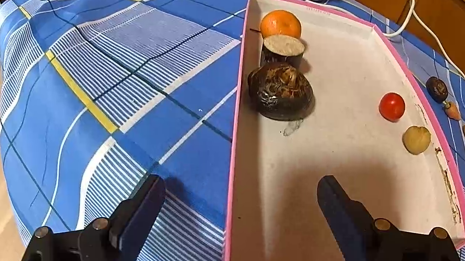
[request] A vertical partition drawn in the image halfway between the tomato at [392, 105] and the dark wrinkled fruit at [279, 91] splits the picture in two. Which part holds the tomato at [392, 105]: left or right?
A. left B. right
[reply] B
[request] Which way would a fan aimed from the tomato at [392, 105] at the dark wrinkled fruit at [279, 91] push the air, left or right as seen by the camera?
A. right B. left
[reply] B
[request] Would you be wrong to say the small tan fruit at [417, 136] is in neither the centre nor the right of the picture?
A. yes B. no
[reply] A
